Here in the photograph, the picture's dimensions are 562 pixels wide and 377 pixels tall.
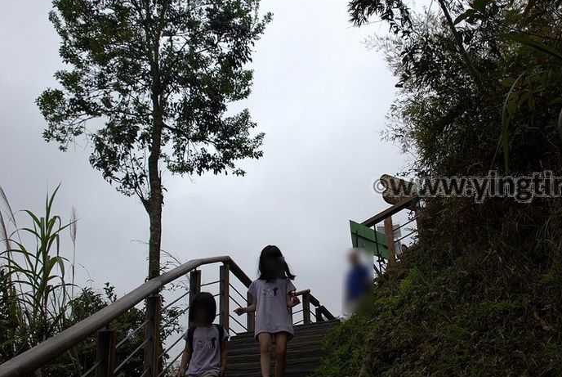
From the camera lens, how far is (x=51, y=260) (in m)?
3.77

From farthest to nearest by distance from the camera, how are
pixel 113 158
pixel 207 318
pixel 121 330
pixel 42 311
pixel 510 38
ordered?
pixel 113 158, pixel 121 330, pixel 207 318, pixel 42 311, pixel 510 38

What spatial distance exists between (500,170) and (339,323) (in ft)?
7.19

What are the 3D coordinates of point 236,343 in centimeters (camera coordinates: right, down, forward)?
(-49, 173, 698)

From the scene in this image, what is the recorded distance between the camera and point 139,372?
6.76 meters

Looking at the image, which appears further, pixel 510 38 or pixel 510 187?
pixel 510 187

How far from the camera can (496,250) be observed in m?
4.78

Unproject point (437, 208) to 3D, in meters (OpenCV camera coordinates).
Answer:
(1.60, 0.21, 6.34)

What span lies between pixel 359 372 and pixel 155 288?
5.33ft

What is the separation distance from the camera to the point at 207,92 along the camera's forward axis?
456 inches

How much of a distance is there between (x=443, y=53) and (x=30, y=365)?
501 cm

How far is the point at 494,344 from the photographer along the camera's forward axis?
3660 millimetres

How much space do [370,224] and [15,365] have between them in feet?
21.9

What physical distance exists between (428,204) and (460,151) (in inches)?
34.5

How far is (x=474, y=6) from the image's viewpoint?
3.03m

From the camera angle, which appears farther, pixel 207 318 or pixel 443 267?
pixel 443 267

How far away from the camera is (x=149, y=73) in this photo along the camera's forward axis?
11.4 metres

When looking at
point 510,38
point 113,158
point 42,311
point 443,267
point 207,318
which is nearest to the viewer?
point 510,38

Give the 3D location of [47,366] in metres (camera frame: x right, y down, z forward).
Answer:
(-1.67, 1.28, 4.55)

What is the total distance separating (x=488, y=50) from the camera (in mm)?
5981

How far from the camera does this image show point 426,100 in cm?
753

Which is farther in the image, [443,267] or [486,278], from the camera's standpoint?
[443,267]

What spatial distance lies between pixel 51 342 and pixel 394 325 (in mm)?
3181
